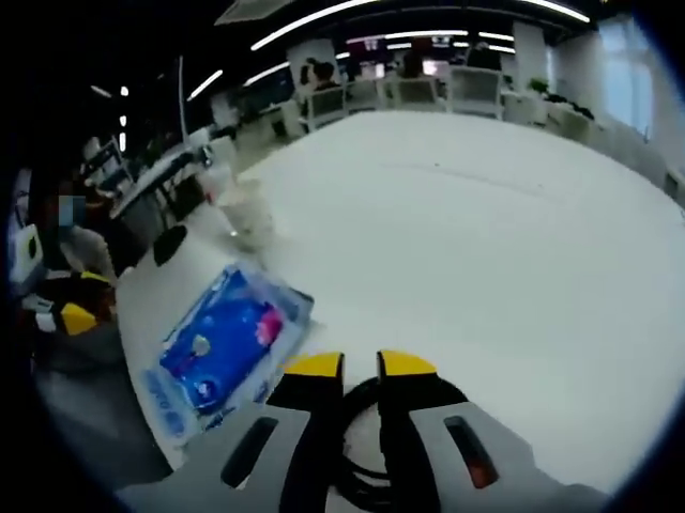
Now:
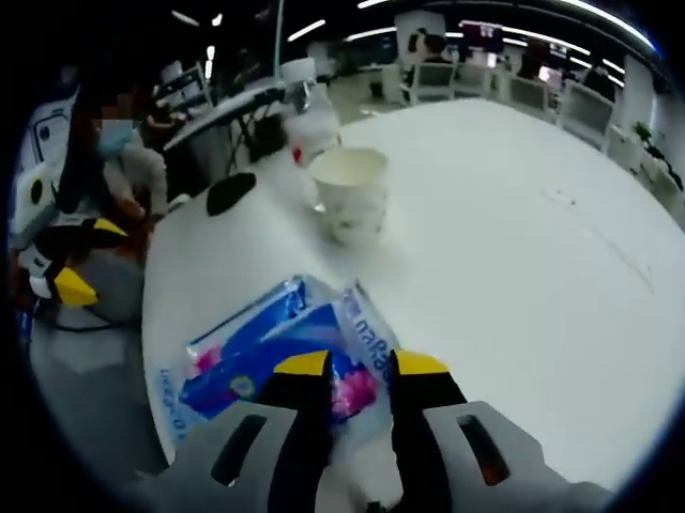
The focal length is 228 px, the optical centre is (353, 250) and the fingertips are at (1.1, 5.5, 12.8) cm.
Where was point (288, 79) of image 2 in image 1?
[193, 145]
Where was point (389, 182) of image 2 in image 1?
[267, 194]
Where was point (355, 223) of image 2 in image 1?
[253, 228]
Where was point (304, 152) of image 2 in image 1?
[213, 193]
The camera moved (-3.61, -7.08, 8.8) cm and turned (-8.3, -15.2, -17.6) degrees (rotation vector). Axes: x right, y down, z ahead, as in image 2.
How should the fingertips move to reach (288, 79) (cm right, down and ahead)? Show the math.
Match in image 1: (193, 145)
Lens distortion: too large to triangulate
Depth ≈ 16.4 cm
Right of the camera ≈ -6.2 cm
Down from the camera ≈ -16.2 cm
Offset = (right, down, depth) − fingertips = (-6.2, -16.2, 16.4) − (1.1, 5.5, 12.8) = (-7.3, -21.7, 3.6) cm
Between the fingers? no
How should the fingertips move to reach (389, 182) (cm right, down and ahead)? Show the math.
Match in image 1: (267, 194)
Lens distortion: too large to triangulate
Depth ≈ 29.6 cm
Right of the camera ≈ 4.8 cm
Down from the camera ≈ -9.3 cm
Offset = (right, down, depth) − fingertips = (4.8, -9.3, 29.6) − (1.1, 5.5, 12.8) = (3.7, -14.8, 16.8) cm
Between the fingers? no
